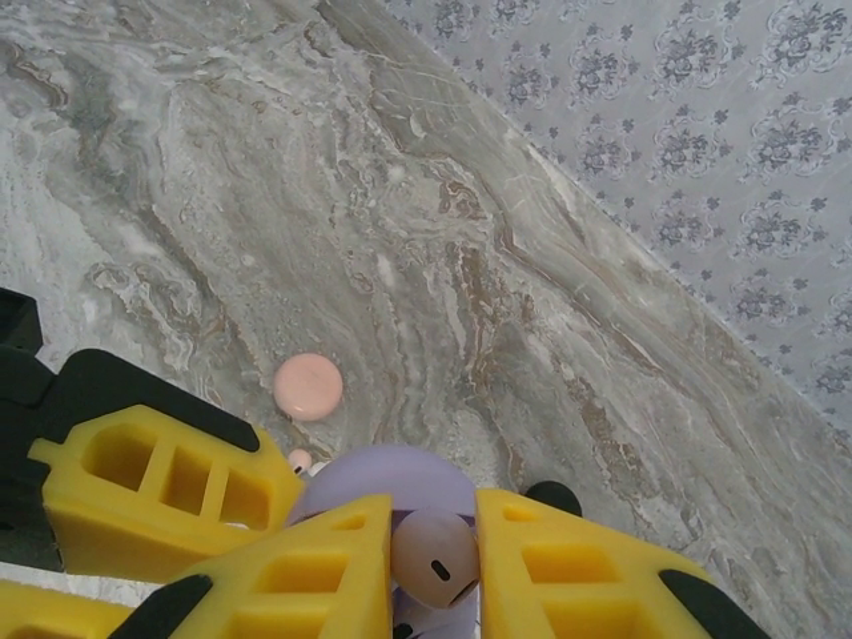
Based on this photo, does the pink disc appear left of the end effector?
1) No
2) Yes
Answer:
2
In this wrist-camera image, is the pink disc farther from the camera than the lavender earbud or closer to it?
1) farther
2) closer
Answer:
1
